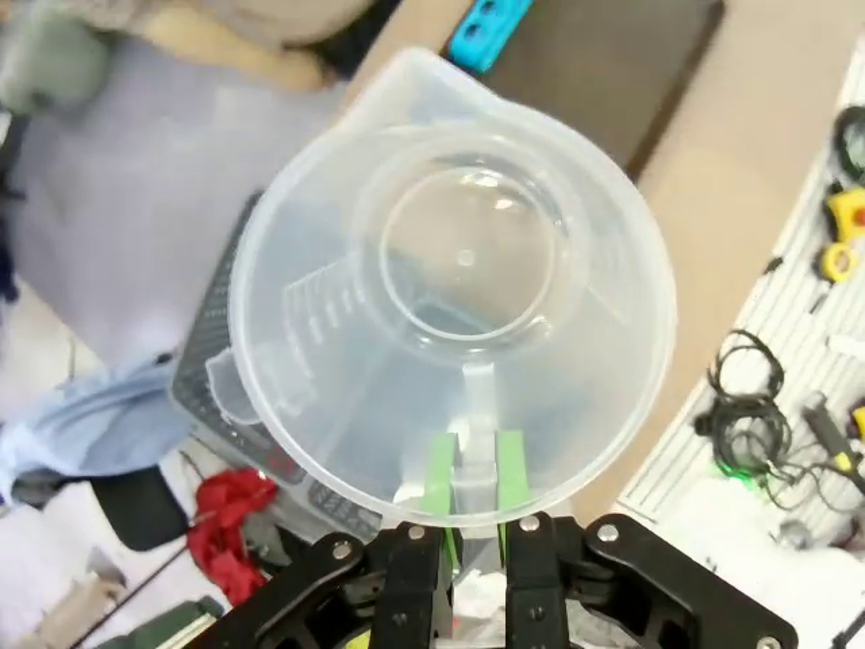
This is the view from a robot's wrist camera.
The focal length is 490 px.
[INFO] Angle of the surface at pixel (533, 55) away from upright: 90 deg
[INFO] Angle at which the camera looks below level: 76 deg
